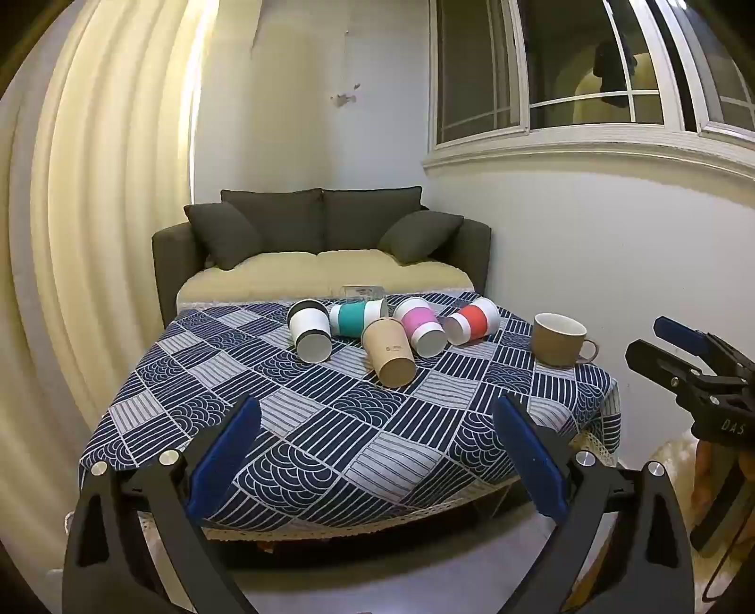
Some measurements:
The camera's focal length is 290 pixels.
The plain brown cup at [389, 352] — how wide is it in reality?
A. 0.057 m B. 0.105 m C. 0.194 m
A

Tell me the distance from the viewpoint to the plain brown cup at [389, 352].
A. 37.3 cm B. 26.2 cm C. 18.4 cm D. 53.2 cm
A

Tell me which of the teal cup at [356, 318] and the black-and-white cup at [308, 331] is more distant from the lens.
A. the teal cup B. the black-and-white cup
A

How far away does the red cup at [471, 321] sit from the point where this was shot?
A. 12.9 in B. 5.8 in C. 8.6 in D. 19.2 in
D

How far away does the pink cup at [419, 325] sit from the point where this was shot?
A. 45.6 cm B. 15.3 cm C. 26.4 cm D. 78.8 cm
A

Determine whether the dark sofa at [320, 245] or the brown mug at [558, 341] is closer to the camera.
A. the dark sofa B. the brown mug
B

